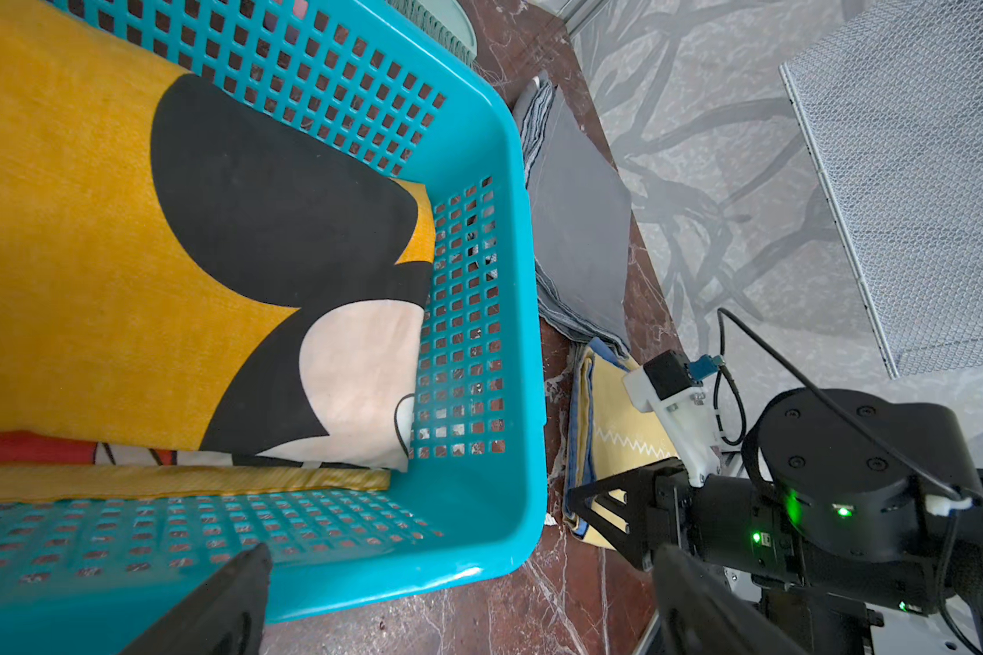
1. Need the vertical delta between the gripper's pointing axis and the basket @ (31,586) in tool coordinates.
0.3 centimetres down
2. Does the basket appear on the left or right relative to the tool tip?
Left
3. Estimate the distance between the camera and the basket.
Roughly 9.5 centimetres
